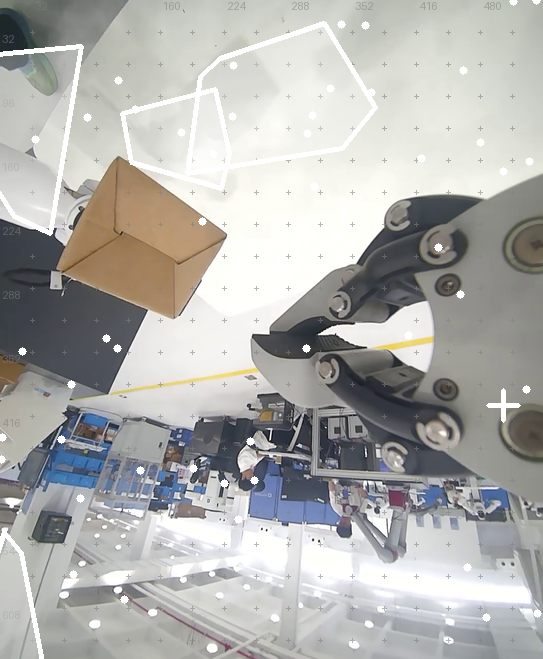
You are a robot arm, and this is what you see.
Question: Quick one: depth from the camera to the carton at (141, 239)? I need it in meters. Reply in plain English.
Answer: The range from the camera to the carton at (141, 239) is 0.17m.

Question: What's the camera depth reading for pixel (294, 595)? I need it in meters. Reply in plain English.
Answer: The camera's distance to pixel (294, 595) comes out to 5.10m.

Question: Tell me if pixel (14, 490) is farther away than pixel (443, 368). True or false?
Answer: True.

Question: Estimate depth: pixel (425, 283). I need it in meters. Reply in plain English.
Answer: Pixel (425, 283) is at a depth of 0.07m.

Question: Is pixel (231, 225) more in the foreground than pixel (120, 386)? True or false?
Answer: True.

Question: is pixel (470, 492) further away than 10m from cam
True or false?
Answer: False.

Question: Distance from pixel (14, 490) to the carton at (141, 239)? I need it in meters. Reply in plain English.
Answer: As the crow flies, the carton at (141, 239) to pixel (14, 490) is 7.30m.

